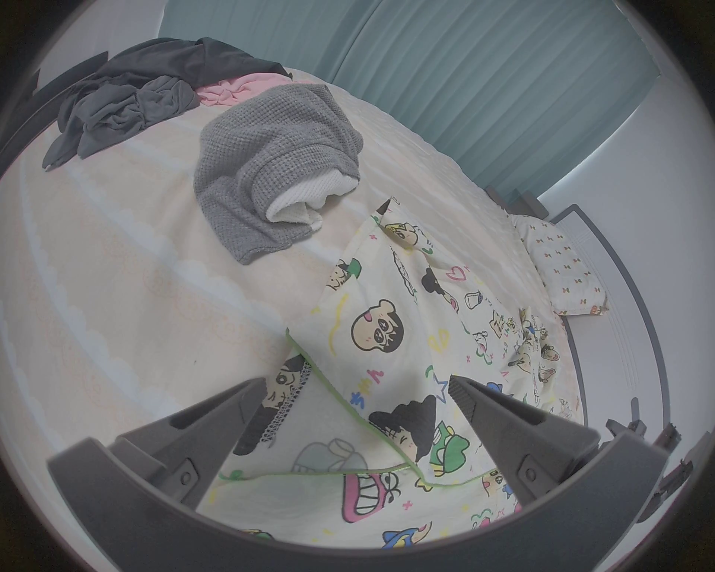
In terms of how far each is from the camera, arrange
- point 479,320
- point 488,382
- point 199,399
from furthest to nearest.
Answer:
point 479,320, point 488,382, point 199,399

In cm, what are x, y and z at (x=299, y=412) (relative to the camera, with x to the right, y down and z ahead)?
(-3.2, 7.2, 9.5)

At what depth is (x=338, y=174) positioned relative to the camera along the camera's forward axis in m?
0.15

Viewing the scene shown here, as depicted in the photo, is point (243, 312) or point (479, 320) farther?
point (479, 320)

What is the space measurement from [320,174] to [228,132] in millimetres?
73

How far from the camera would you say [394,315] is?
0.15 metres

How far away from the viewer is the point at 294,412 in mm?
93

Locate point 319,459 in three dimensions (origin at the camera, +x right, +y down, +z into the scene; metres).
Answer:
(-0.020, 0.097, 0.084)

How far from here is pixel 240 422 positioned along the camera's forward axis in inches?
2.57

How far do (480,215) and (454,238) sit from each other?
1.133ft

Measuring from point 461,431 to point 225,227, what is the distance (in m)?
0.25

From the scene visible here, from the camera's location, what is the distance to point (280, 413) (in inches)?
3.54

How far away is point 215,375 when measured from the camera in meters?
0.08

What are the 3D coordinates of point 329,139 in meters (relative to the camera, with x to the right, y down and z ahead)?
(-0.023, -0.126, 0.140)

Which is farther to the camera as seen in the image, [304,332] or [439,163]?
[439,163]

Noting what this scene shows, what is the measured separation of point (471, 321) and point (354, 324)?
15.2 cm

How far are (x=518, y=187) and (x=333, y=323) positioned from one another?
6.020 ft

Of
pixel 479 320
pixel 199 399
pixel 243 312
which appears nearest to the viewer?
pixel 199 399

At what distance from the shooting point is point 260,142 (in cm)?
10.2

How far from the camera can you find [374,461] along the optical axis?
94 mm

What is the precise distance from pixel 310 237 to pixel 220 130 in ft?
0.36

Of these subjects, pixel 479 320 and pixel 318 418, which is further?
pixel 479 320

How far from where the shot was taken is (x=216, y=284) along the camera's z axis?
10.8 cm
